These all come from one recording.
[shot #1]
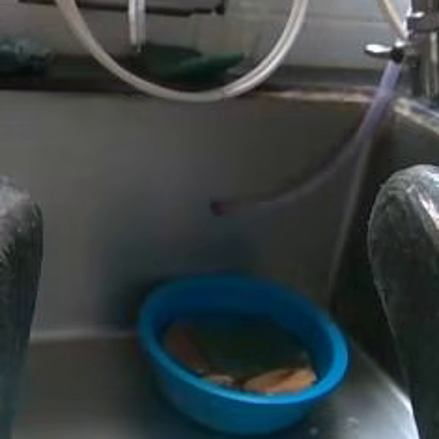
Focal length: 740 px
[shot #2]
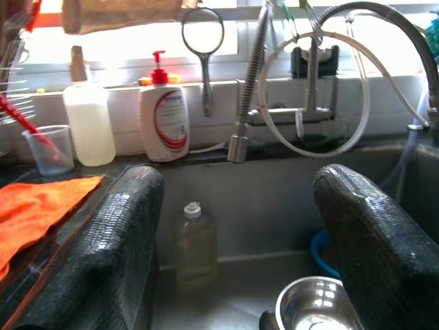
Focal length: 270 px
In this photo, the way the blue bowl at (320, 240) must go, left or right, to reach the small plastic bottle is left.
